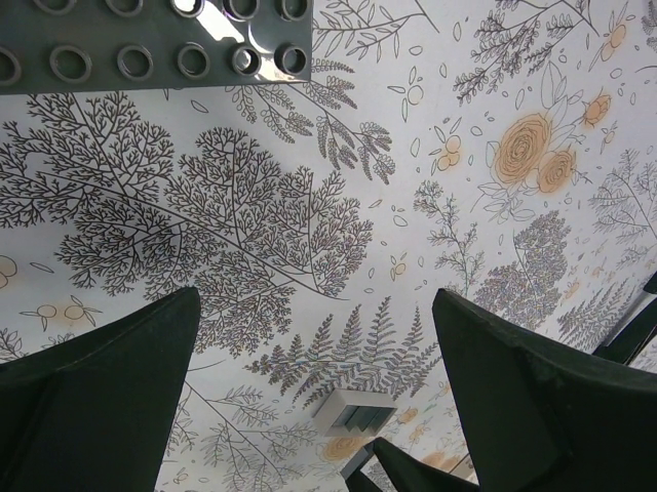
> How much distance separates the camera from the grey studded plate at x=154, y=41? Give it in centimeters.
11.3 cm
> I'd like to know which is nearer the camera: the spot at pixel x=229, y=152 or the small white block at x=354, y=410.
The spot at pixel x=229, y=152
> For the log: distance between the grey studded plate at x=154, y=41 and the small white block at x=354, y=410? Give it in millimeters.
231 mm
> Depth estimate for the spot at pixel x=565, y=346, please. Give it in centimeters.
9.0 cm
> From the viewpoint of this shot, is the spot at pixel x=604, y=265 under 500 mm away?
Yes
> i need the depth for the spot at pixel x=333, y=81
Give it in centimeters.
15.3 cm
